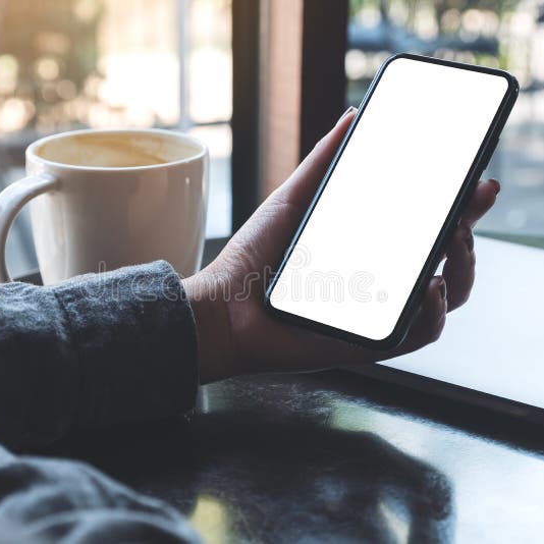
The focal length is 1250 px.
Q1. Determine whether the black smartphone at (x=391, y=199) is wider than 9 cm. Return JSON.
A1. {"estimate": false}

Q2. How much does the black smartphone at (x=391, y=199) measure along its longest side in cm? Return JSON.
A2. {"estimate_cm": 14.2}

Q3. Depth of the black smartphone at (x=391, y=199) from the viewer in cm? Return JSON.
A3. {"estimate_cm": 58.6}

